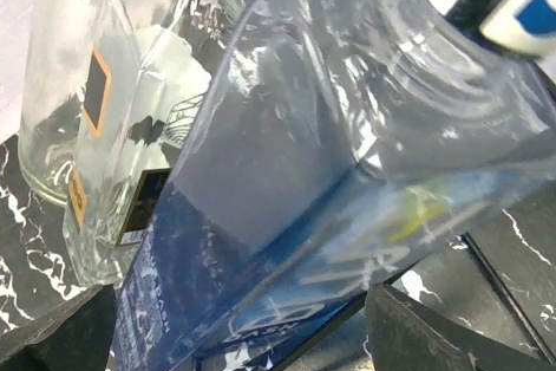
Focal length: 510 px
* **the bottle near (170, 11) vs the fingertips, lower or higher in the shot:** higher
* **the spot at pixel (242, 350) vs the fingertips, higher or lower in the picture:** lower
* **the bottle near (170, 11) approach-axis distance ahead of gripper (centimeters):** 12.3
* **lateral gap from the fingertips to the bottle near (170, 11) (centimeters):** left 2.2
